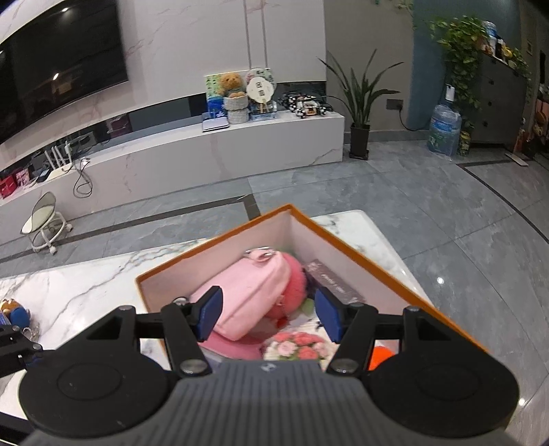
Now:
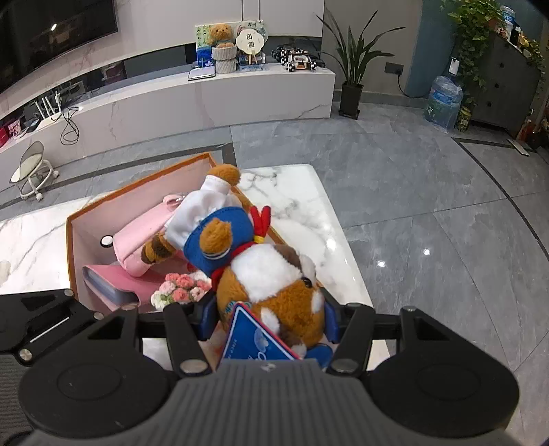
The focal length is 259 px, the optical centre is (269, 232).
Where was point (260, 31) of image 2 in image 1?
[269, 78]
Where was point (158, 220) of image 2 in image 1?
[253, 277]
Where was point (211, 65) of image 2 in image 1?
[223, 116]
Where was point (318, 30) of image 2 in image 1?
[322, 74]
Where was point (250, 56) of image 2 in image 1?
[262, 104]
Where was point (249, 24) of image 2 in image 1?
[258, 72]
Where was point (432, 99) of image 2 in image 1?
[433, 129]
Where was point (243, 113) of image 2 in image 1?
[259, 163]
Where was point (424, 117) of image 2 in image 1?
[428, 148]
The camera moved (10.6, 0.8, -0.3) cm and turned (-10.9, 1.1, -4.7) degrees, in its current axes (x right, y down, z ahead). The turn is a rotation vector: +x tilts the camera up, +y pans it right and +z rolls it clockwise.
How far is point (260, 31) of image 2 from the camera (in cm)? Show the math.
In image 1: (269, 78)
Lens distortion: too large to triangulate
Estimated depth ≈ 114.5 cm
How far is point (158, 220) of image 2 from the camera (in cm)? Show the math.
In image 1: (253, 277)
Lens distortion: too large to triangulate
Estimated depth ≈ 29.2 cm
